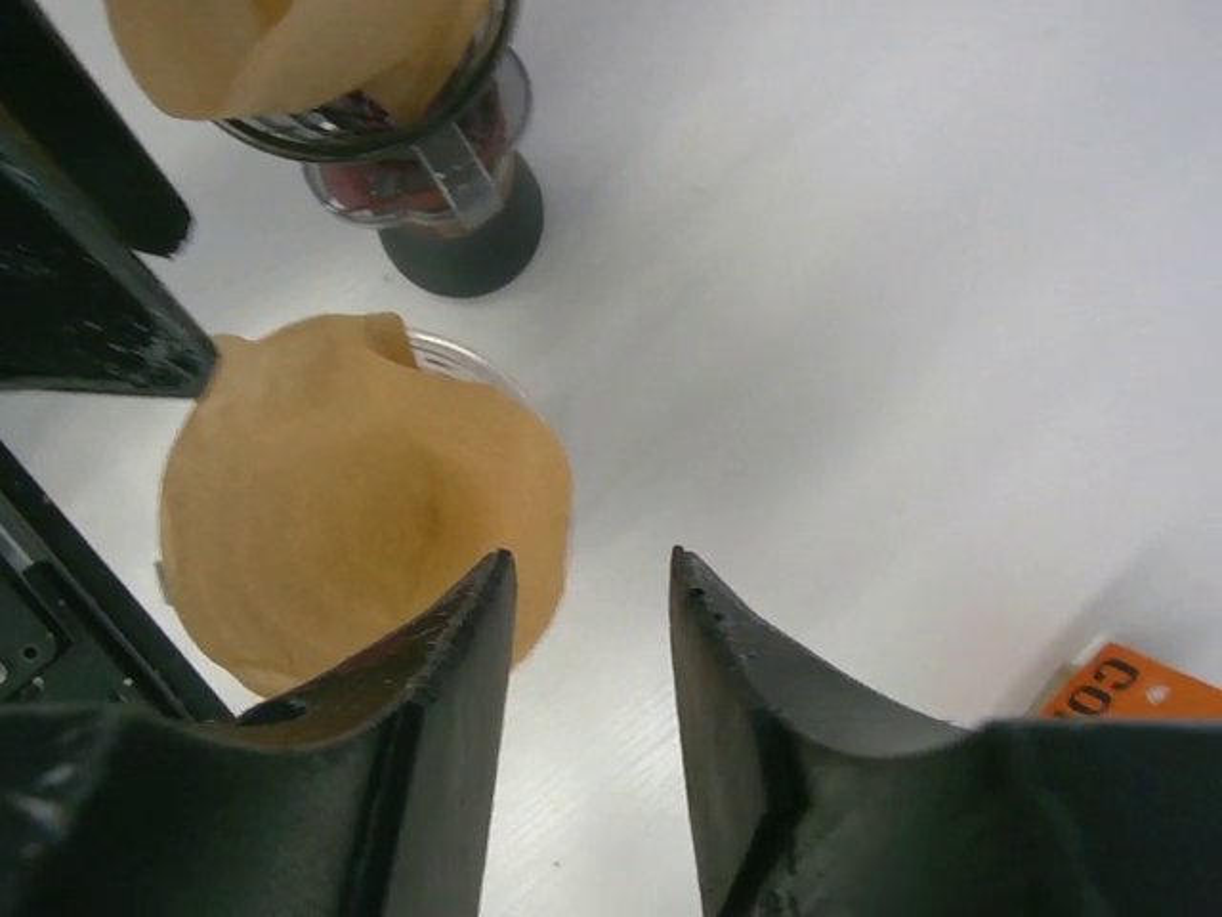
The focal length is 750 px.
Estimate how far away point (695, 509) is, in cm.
41.4
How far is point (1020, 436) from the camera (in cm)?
42.0
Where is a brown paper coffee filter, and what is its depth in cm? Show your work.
Location: (340, 478)
Endpoints: (162, 525), (568, 467)
Span in the image = √((568 − 162)² + (525 − 467)²) = 410 px
Actual span ≈ 10.3 cm
Depth = focal length × actual span ÷ span in the image = 750 × 10.3 ÷ 410 = 18.8 cm
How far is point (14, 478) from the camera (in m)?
0.408
